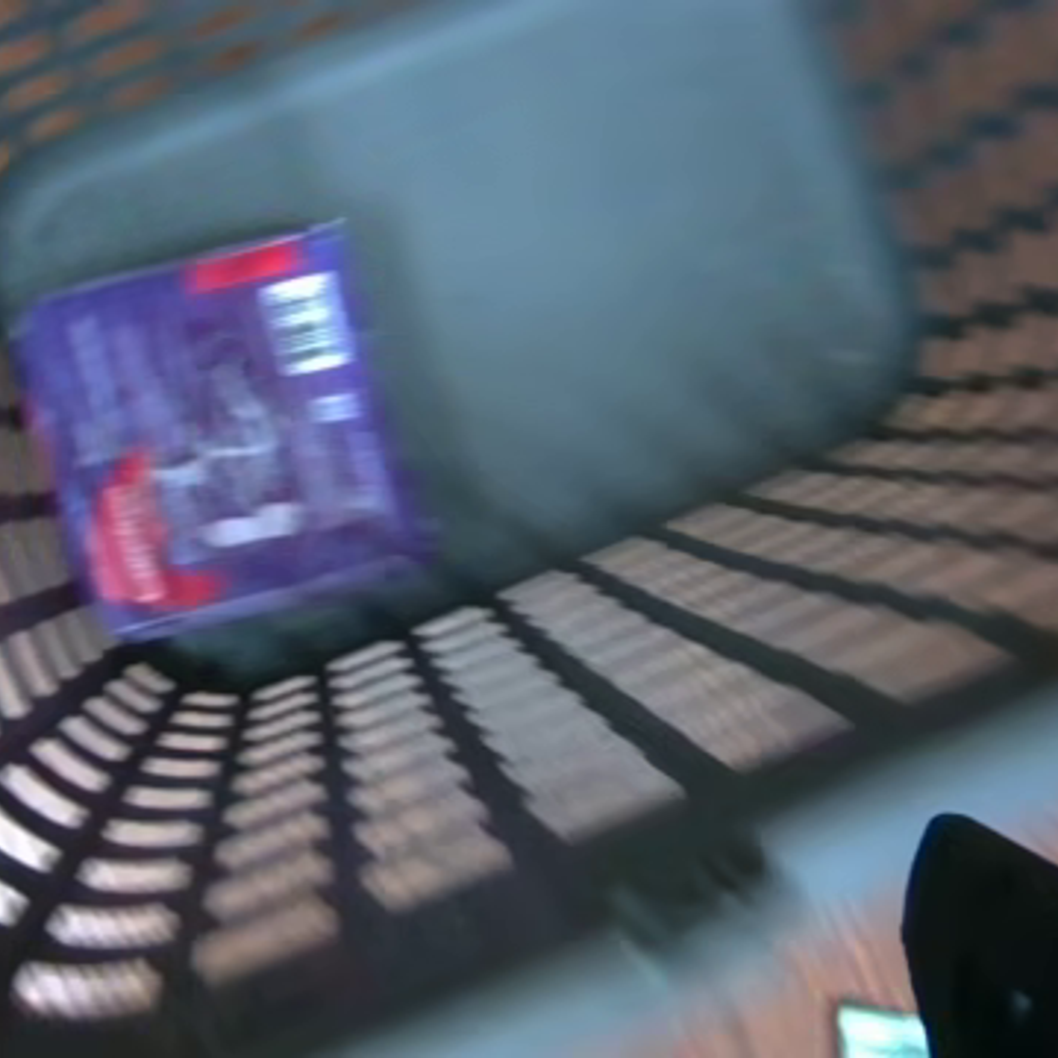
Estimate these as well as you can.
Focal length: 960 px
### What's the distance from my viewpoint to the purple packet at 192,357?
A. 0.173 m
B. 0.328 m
B.

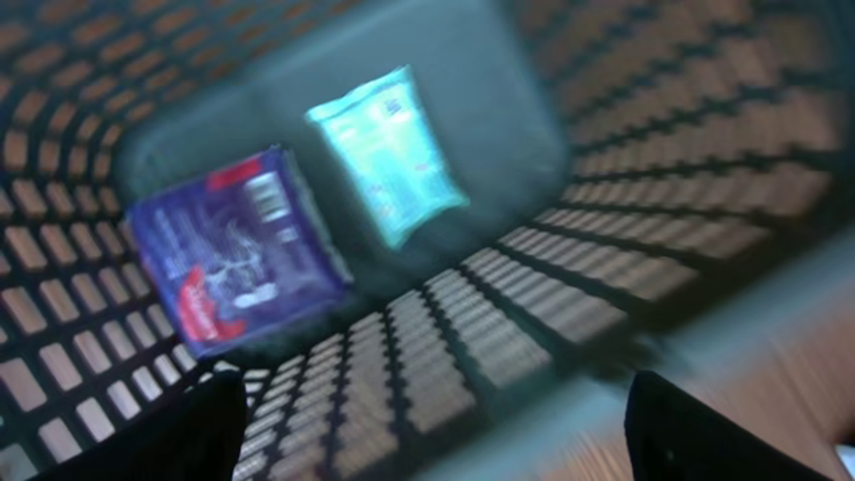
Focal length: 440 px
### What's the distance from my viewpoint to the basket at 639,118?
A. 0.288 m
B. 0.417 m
A.

